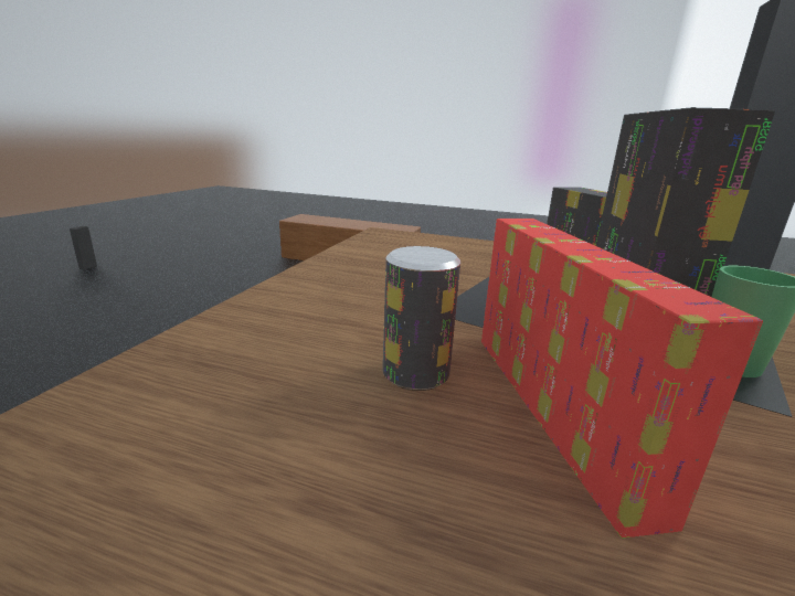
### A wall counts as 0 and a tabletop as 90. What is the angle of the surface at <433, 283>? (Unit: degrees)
0 deg.

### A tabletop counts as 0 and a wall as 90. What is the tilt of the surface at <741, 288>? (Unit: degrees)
89 deg.

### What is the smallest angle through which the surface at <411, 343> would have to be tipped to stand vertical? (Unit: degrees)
0 deg.

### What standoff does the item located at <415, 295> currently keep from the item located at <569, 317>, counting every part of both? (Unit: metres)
0.055 m.

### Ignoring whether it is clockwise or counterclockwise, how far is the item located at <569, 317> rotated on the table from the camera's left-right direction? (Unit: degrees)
81 deg.

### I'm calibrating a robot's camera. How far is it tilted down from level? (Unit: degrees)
21 deg.

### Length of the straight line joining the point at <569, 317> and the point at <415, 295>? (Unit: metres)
0.120 m.

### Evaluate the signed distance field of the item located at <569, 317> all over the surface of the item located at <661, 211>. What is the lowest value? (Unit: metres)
0.147 m.

